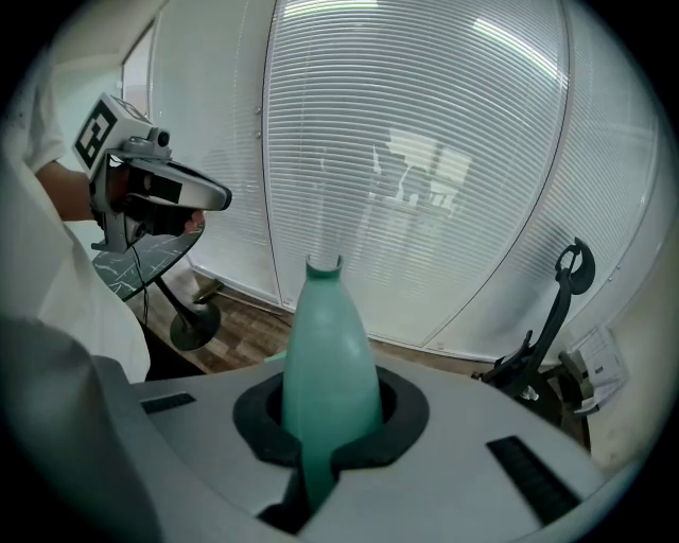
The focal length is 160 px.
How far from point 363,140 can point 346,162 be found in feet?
0.313

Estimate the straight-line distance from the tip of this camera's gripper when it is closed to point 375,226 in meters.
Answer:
0.581

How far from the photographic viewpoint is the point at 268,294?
44.67 inches

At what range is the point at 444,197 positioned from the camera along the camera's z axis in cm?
47.6

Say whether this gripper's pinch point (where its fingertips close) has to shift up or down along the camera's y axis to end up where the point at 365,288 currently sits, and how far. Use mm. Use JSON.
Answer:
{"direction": "down", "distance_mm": 47}

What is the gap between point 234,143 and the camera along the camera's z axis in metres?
0.517

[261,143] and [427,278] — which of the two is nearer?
[261,143]

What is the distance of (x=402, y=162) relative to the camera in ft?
1.488

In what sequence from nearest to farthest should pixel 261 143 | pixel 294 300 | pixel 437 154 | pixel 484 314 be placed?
pixel 437 154
pixel 261 143
pixel 484 314
pixel 294 300

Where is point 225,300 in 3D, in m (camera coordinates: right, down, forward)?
(-0.926, 0.252, 1.141)

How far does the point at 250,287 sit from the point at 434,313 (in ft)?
4.183

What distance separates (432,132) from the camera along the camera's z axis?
1.197ft

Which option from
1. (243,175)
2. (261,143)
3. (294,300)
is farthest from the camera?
(294,300)

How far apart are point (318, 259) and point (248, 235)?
1.432 ft

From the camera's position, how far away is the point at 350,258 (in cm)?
74.0

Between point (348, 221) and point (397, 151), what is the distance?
0.314 m

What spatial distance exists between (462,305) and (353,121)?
94.5 cm

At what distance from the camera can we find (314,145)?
48.4cm

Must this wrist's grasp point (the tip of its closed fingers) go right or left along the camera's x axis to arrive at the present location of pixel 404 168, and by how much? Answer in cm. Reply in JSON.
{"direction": "right", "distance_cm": 22.8}

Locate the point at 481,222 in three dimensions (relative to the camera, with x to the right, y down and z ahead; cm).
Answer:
(53.4, -17.9, 47.1)

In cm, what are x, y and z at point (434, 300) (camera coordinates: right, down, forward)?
(49.1, 15.8, 74.4)

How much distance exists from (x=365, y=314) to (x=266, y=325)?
2.285ft

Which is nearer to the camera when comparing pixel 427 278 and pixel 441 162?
pixel 441 162

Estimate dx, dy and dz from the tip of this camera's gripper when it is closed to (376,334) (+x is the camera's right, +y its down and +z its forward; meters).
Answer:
(0.263, 0.392, 0.935)

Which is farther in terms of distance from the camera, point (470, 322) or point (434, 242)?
point (470, 322)

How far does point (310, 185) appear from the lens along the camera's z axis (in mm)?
581

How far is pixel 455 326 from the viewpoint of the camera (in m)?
0.803
